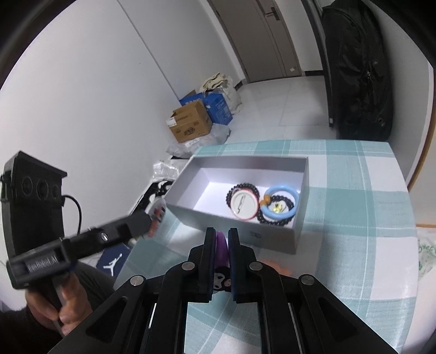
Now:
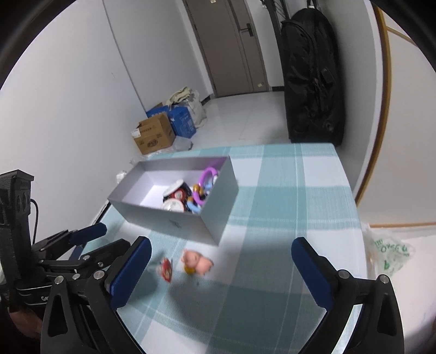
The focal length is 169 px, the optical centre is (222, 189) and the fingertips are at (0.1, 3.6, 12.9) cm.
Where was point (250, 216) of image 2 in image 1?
[324, 222]
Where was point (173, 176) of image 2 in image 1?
[233, 174]
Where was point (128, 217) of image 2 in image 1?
[185, 219]
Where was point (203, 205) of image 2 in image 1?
[292, 218]
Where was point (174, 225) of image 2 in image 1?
[253, 235]
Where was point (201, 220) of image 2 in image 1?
[291, 234]
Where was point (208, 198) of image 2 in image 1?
[295, 209]
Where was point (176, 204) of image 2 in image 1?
[245, 207]
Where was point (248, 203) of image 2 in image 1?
[321, 207]
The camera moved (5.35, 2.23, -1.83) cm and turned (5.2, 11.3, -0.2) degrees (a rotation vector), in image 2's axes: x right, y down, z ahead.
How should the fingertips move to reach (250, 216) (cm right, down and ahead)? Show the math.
In image 1: (324, 222)
Lens distortion: too large to triangulate
Estimated depth ≈ 21.1 cm
Right of the camera ≈ 3.6 cm
Down from the camera ≈ 3.5 cm
Offset = (right, down, depth) − fingertips = (3.6, 3.5, 21.1) − (0.1, 3.6, 12.9) = (3.5, -0.1, 8.2) cm
Between the fingers? no
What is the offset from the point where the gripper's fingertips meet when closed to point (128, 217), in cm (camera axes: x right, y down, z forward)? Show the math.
In image 1: (185, 219)
Lens distortion: too large to triangulate
Estimated depth ≈ 23.8 cm
Right of the camera ≈ -15.1 cm
Down from the camera ≈ 4.5 cm
Offset = (right, down, depth) − fingertips = (-15.1, 4.5, 23.8) − (0.1, 3.6, 12.9) = (-15.2, 0.9, 10.9) cm
Between the fingers? no
